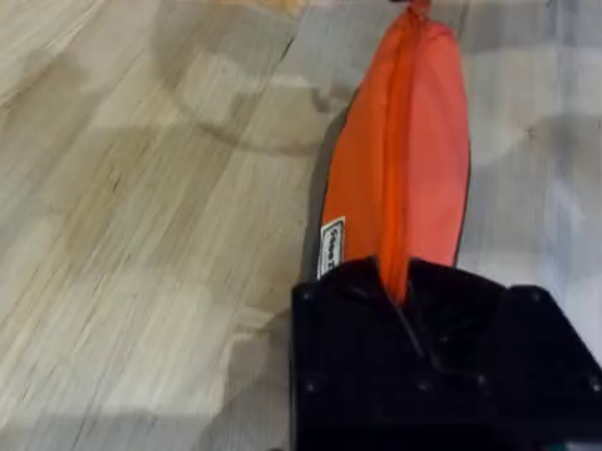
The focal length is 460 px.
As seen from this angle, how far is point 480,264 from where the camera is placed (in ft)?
1.035

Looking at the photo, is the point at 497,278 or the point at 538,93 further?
the point at 538,93

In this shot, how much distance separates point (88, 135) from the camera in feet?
0.936

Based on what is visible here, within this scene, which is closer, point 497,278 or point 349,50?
point 497,278

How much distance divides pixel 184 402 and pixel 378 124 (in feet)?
0.552

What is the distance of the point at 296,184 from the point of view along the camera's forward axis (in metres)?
0.307

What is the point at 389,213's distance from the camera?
0.640 feet

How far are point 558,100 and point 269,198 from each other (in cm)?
28.9

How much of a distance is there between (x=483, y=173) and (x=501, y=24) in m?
0.184

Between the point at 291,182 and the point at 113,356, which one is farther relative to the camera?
the point at 291,182

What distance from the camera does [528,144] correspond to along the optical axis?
38.0 cm

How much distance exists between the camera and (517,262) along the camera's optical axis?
1.063 ft

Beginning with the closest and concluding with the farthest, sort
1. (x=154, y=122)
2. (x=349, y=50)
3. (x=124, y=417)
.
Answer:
(x=124, y=417) → (x=154, y=122) → (x=349, y=50)

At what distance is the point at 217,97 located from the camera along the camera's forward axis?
0.324 m

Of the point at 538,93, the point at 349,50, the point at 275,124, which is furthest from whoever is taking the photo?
the point at 538,93

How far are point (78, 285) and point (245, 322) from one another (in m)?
0.094

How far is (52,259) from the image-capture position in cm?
24.6

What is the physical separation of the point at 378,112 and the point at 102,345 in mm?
182

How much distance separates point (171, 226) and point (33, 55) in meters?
0.157

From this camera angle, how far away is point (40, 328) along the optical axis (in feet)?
0.753

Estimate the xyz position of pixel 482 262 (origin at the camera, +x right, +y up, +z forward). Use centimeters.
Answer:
(12.3, -2.5, 31.6)

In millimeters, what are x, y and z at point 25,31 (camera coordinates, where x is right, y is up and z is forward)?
(-190, 134, 309)

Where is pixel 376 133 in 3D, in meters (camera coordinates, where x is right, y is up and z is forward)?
(0.035, 0.042, 0.211)
